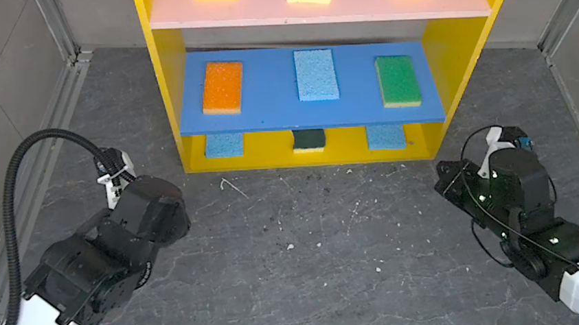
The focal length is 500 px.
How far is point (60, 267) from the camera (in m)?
0.488
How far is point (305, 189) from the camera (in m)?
0.988
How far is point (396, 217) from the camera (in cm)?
95.1
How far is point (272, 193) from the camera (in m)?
0.982
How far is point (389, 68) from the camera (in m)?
0.974
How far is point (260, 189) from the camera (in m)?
0.989
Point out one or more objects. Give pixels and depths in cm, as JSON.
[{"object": "orange sponge", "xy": [222, 81], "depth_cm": 95.6}, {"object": "yellow shelf with coloured boards", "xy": [330, 50], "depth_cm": 100.6}]
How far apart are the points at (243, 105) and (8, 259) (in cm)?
51.0
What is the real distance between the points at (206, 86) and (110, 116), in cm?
29.5
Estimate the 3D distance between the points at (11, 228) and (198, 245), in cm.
46.2
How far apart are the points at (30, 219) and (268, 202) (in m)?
0.460
